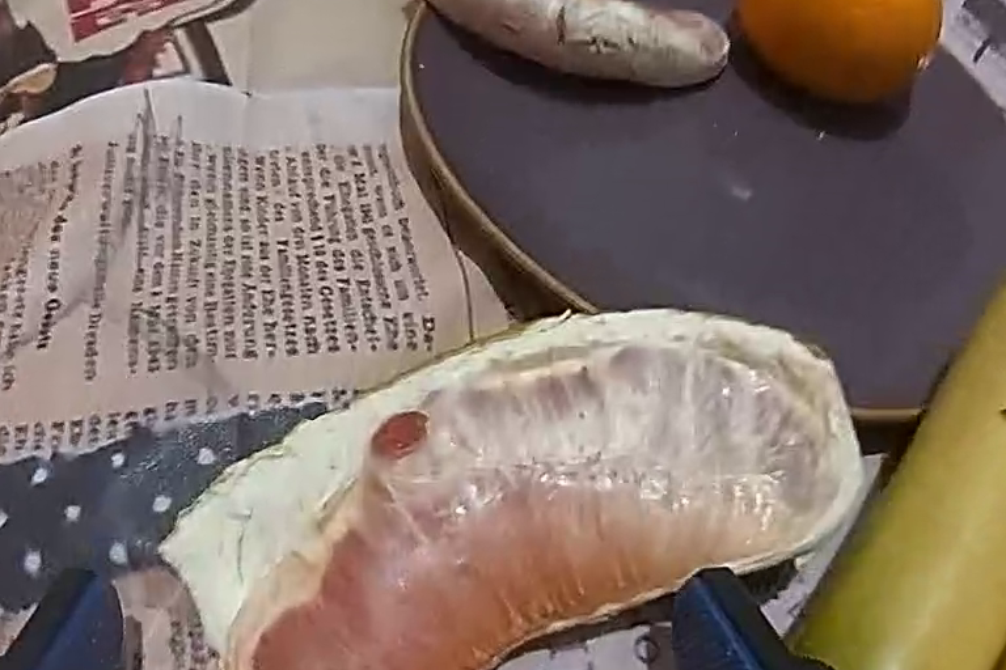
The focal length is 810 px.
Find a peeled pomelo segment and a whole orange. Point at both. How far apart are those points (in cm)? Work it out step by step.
Peeled pomelo segment: at (554, 473), depth ~ 12.3 cm
Whole orange: at (838, 0), depth ~ 18.1 cm
Difference across the image ~ 15.1 cm
Depth difference = 18.1 - 12.3 = 5.8 cm
Straight-line distance = sqrt(difference across the image**2 + depth difference**2) = sqrt(15.1**2 + 5.8**2) = 16.2 cm
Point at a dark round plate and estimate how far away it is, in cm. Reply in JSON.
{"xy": [859, 230], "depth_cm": 18.7}
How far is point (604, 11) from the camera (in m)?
0.192
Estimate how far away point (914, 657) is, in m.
0.098
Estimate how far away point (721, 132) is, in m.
0.205
